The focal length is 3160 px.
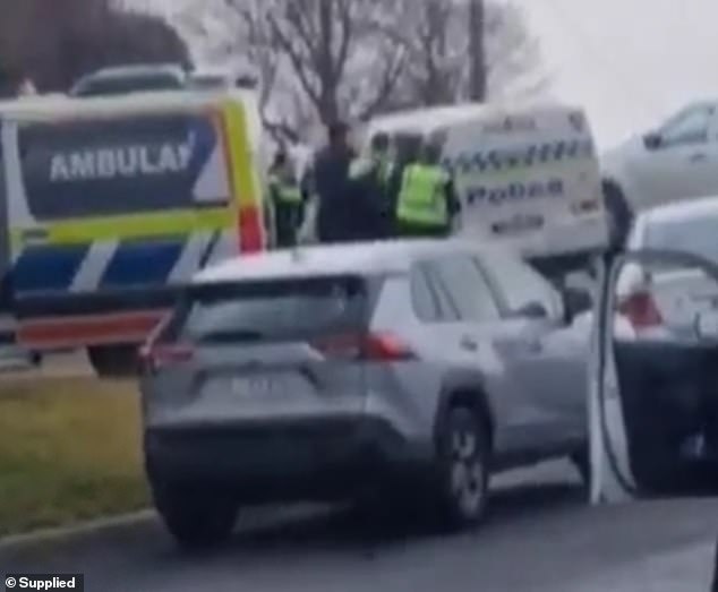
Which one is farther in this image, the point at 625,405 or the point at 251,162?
the point at 251,162

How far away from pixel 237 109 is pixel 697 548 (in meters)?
8.77

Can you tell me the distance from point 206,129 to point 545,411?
6.42m

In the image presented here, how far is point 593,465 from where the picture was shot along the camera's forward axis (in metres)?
11.0

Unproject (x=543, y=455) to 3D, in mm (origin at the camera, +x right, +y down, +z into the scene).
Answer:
(1054, 915, 18078)

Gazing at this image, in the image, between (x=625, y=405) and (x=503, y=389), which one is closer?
(x=625, y=405)

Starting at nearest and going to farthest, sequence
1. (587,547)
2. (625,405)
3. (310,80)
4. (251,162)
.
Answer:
(625,405) < (587,547) < (251,162) < (310,80)

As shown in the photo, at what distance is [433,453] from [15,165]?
8.21m

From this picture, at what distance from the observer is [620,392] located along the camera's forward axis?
1099cm

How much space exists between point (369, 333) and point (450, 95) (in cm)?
3863

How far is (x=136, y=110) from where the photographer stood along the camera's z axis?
24.0 m

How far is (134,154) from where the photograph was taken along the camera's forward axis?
947 inches

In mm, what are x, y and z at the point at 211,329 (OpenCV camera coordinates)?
(-779, 179, 16641)

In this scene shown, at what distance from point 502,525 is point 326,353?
178 cm

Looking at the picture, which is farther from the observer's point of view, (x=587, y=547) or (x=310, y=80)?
(x=310, y=80)

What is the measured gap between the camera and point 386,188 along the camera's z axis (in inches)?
1064

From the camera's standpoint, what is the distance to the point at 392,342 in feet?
54.1

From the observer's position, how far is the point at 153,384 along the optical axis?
16.7m

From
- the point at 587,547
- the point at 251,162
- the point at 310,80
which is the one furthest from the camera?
the point at 310,80

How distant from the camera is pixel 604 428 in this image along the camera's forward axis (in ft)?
35.8

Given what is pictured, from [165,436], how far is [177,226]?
7.61m

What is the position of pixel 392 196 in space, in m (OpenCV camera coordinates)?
(0.29, -0.85, 26.94)

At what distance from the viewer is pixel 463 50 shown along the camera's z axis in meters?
56.1
